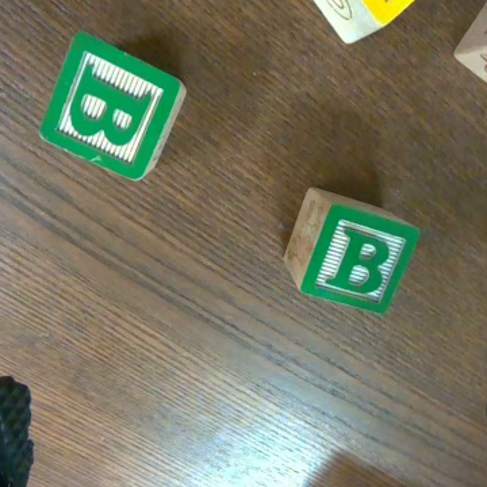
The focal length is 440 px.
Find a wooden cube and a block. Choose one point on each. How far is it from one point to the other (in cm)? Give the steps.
Wooden cube: at (355, 22), depth ~ 12.8 cm
Block: at (117, 96), depth ~ 11.7 cm
Offset across the image ~ 7.1 cm
Depth offset = 12.8 - 11.7 = 1.1 cm
Distance = sqrt(offset across the image**2 + depth offset**2) = sqrt(7.1**2 + 1.1**2) = 7.2 cm
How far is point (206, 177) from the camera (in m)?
0.15
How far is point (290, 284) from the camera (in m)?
0.17
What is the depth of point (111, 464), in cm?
18.5
